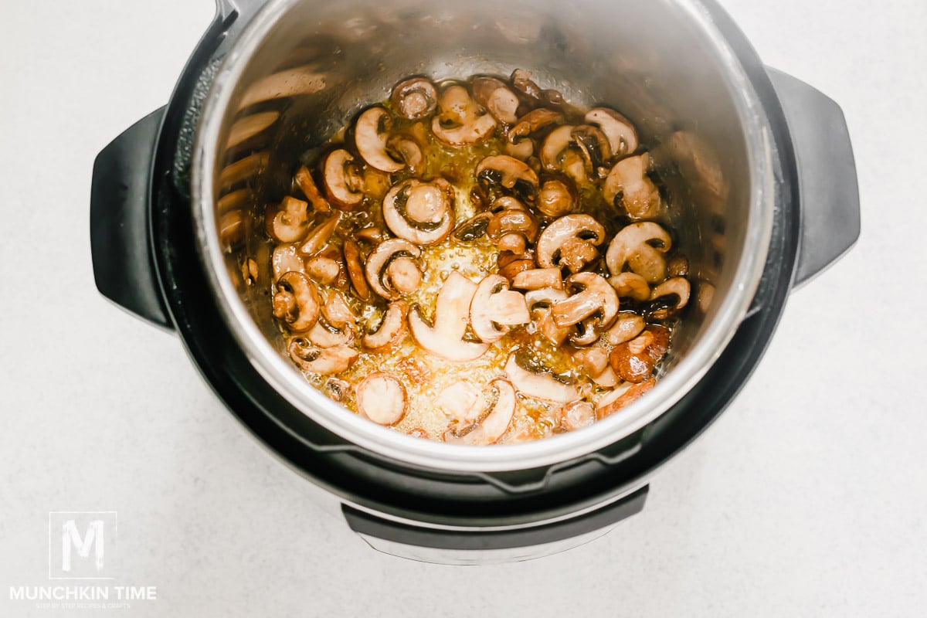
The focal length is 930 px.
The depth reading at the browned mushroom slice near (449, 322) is 42.5 cm.
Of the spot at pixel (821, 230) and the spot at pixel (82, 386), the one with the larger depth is the spot at pixel (82, 386).
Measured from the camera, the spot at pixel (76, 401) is 48.4 cm away.
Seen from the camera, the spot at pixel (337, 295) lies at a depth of 43.0 cm.
